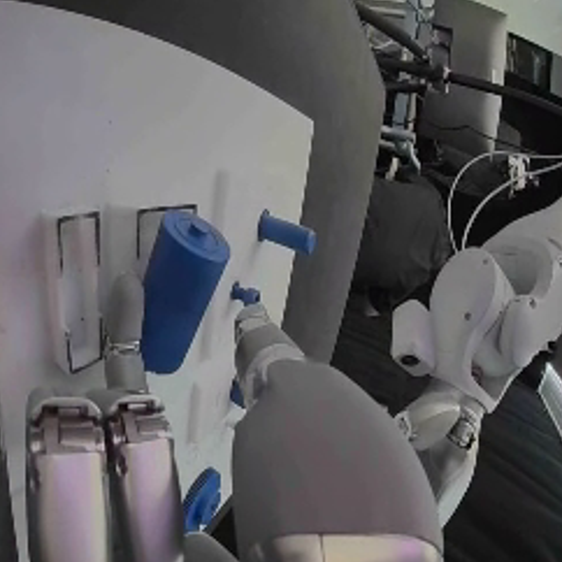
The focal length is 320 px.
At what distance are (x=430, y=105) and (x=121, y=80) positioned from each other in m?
1.753

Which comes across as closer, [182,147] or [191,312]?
[191,312]

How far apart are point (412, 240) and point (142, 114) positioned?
1.477m

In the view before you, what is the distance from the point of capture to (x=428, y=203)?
1.496 m

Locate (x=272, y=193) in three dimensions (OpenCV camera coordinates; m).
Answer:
(-0.005, -0.058, 0.262)

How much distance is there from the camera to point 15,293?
0.089m

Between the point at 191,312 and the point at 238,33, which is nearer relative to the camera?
the point at 191,312

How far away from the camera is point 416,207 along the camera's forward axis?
1464mm

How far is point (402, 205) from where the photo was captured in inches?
57.02

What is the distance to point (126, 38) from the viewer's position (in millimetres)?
115

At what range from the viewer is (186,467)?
23.8cm

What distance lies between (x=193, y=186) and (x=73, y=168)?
76mm

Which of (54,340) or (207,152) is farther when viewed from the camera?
(207,152)

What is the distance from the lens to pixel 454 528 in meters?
0.933

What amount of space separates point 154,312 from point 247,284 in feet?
0.406

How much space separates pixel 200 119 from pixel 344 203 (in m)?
0.384

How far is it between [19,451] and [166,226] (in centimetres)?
10.7

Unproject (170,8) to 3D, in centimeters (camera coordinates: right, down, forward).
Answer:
(-4.7, -11.5, 13.6)

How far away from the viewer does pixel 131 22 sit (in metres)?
0.117

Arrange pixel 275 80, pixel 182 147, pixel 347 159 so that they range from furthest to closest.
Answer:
pixel 347 159
pixel 275 80
pixel 182 147

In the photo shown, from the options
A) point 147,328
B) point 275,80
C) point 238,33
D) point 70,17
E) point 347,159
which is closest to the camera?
point 70,17

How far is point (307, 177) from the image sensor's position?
346 mm

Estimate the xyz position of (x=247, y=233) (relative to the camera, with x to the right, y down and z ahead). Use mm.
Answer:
(-24, -28, 234)
